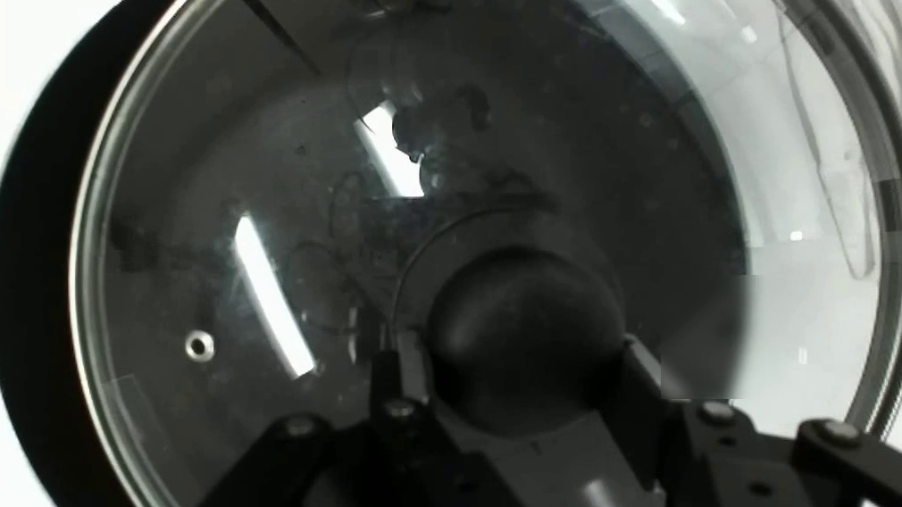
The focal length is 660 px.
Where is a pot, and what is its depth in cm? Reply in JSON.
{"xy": [30, 273], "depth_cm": 21.8}
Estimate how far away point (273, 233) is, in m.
0.225
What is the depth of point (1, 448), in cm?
34.1
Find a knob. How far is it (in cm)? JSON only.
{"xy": [525, 304], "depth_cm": 15.6}
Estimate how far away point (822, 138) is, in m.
0.306
